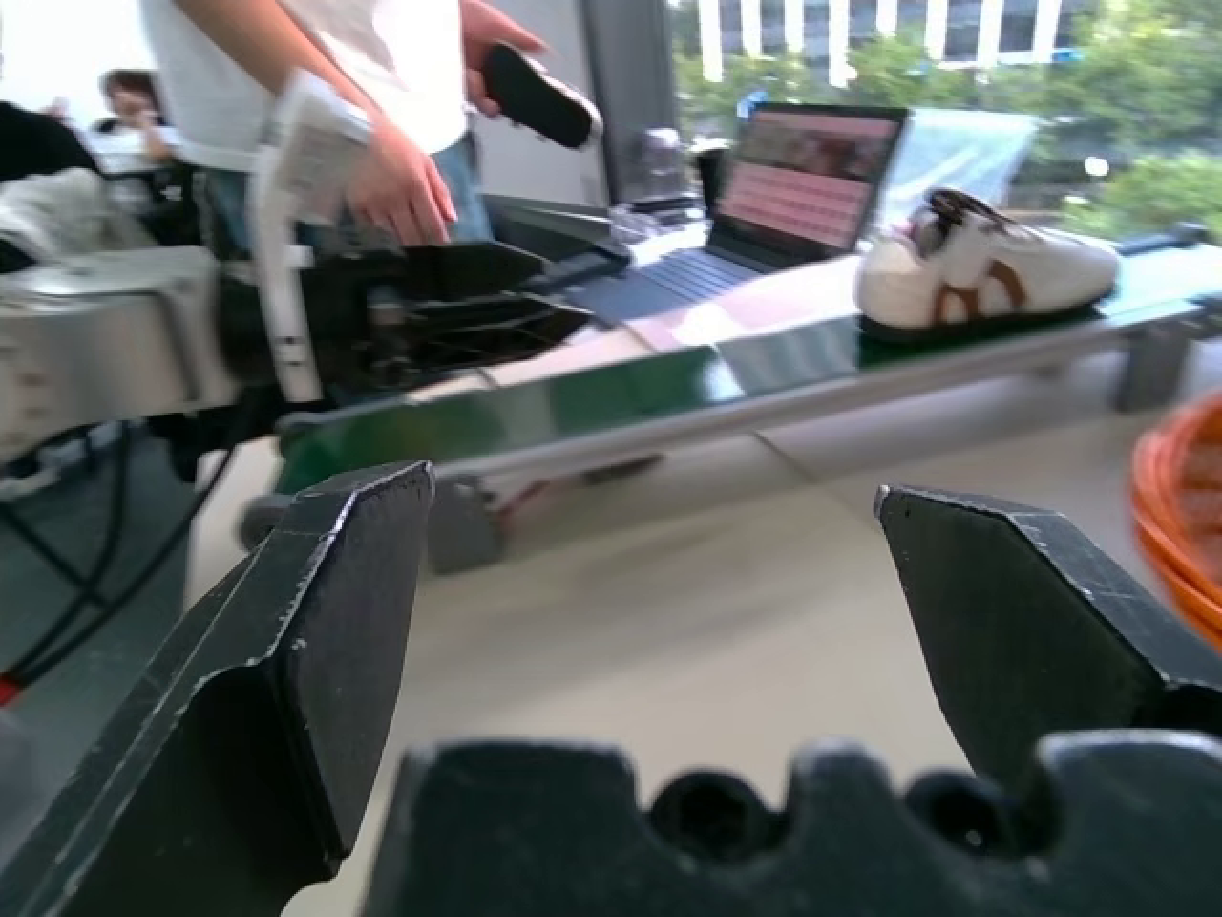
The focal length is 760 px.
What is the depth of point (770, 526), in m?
0.427
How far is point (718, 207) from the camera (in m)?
1.040
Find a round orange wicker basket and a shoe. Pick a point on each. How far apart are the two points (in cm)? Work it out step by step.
Round orange wicker basket: at (1177, 459), depth ≈ 32.8 cm
Shoe: at (965, 272), depth ≈ 43.0 cm
Offset in the image plane ≈ 11.5 cm
Depth offset = 43.0 − 32.8 = 10.2 cm
Total distance = √(offset in the image plane² + depth offset²) = √(11.5² + 10.2²) = 15.4 cm
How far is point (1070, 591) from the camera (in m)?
0.067
